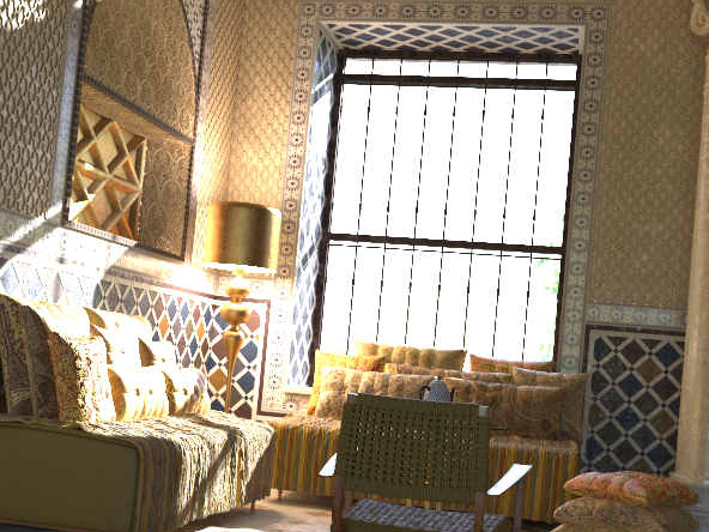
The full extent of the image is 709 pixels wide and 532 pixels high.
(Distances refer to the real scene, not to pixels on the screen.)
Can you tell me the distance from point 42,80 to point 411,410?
14.9ft

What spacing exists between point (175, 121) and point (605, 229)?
435 cm

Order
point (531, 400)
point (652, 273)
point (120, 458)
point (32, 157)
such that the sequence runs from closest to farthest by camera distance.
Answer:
1. point (120, 458)
2. point (32, 157)
3. point (531, 400)
4. point (652, 273)

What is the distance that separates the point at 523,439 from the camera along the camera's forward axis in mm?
9707

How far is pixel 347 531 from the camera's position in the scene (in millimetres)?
4589

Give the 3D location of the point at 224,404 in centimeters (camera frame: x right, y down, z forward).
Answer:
(-140, 149, 1132)

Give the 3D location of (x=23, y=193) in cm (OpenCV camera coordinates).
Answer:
(-234, -51, 753)

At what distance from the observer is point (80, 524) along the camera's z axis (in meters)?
6.61

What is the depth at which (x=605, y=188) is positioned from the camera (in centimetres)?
1071

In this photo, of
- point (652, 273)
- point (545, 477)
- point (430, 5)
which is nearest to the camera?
point (545, 477)

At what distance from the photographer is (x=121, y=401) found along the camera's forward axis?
7.50 metres

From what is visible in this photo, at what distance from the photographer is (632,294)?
10.5m

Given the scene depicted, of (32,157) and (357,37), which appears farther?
(357,37)

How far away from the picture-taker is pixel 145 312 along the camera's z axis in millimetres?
9679

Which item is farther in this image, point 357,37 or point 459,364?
point 357,37

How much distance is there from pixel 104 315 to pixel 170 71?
8.72 ft

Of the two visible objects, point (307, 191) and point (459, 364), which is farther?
point (307, 191)

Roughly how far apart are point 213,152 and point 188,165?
667 mm

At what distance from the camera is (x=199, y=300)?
36.0 feet

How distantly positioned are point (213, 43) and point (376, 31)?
74.1 inches

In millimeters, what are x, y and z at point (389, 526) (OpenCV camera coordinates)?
(154, 1138, 4577)

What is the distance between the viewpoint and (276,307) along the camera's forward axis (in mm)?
11312

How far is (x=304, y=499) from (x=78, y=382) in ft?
12.3
